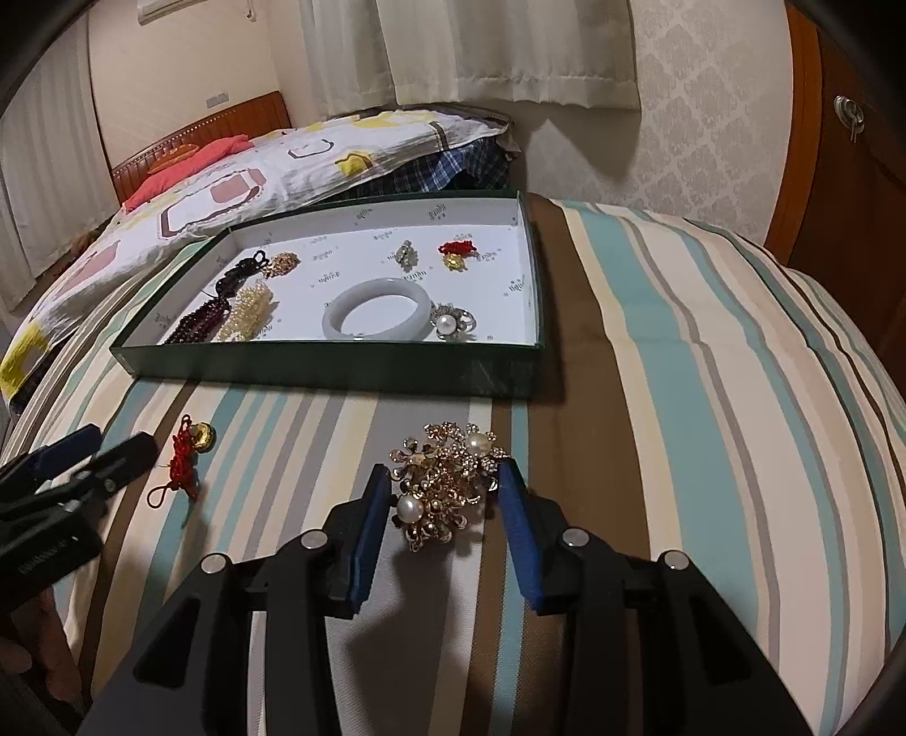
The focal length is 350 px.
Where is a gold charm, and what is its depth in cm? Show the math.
Pixel: (445, 476)
Endpoints: (393, 515), (492, 444)
Span in pixels = sqrt((492 - 393)^2 + (515 - 444)^2) = 122 px
Real span ≈ 4.3 cm
Distance from the camera = focal length * real span / span in pixels = 350 * 4.3 / 122 = 12.3 cm
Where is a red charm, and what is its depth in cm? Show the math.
Pixel: (464, 249)
Endpoints: (438, 250), (475, 248)
Span in pixels = sqrt((475 - 438)^2 + (250 - 248)^2) = 37 px
Real span ≈ 2.8 cm
Distance from the camera = focal length * real span / span in pixels = 350 * 2.8 / 37 = 26.5 cm
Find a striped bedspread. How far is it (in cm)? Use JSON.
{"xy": [712, 412], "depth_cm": 14.3}
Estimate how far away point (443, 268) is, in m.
0.249
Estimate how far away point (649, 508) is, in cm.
11.8
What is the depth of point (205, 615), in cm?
4.7
